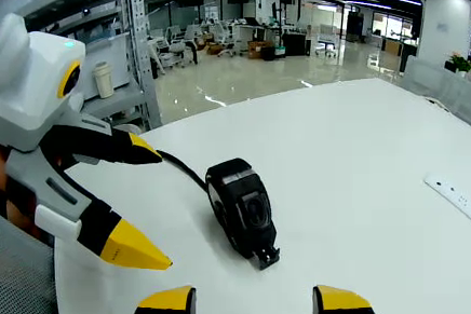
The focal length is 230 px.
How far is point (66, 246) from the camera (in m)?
0.228
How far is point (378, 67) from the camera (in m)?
4.351
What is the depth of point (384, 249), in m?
0.236
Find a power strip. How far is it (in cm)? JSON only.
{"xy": [433, 183], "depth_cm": 32.2}
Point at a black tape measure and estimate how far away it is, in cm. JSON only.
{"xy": [237, 192], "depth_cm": 20.2}
